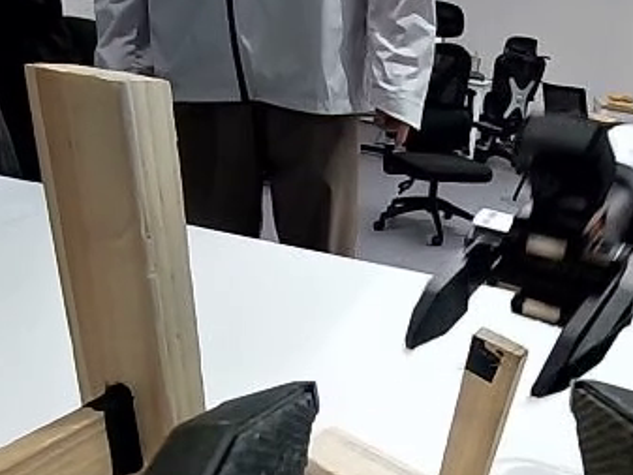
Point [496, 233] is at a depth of 11 in.
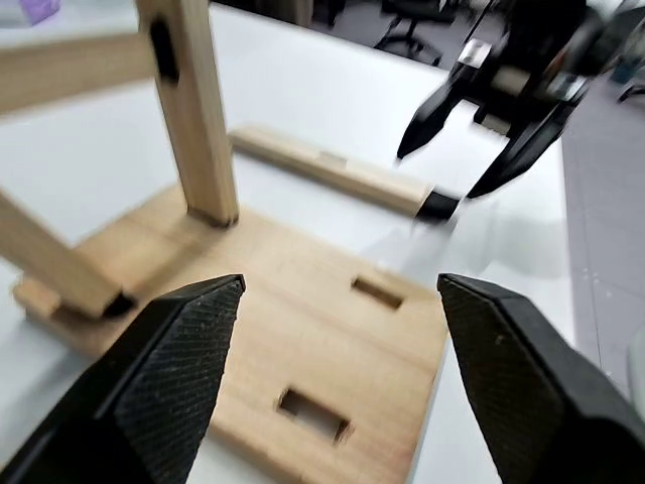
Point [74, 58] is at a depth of 5 in.
